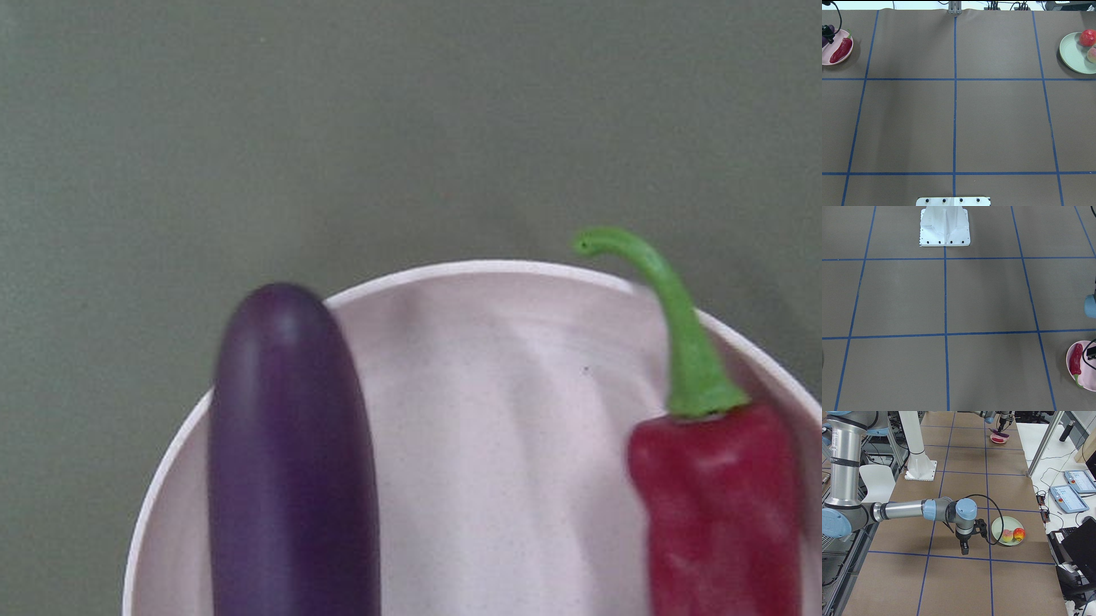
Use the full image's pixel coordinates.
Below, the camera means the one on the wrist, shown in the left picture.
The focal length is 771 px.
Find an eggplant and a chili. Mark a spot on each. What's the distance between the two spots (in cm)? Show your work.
Eggplant: pixel (294, 520), depth ≈ 17.7 cm
Chili: pixel (715, 570), depth ≈ 18.9 cm
Difference in the image plane ≈ 10.2 cm
Depth difference = 18.9 - 17.7 = 1.2 cm
Distance = sqrt(difference in the image plane^2 + depth difference^2) = sqrt(10.2^2 + 1.2^2) = 10.3 cm
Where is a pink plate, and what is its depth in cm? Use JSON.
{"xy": [507, 503], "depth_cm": 21.7}
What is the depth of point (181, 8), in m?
0.23
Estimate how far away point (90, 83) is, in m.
0.23
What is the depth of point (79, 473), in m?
0.24
